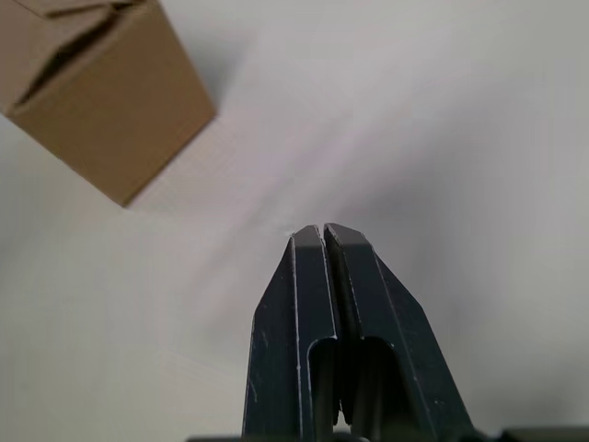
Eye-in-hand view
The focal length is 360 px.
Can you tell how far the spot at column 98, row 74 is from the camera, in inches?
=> Maybe 4.7 in.
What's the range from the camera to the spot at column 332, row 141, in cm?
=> It's roughly 15.2 cm from the lens.
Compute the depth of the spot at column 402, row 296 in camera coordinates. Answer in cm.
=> Roughly 6.7 cm from the viewpoint.
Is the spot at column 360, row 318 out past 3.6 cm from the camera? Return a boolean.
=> true
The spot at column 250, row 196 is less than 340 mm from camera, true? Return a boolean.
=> true
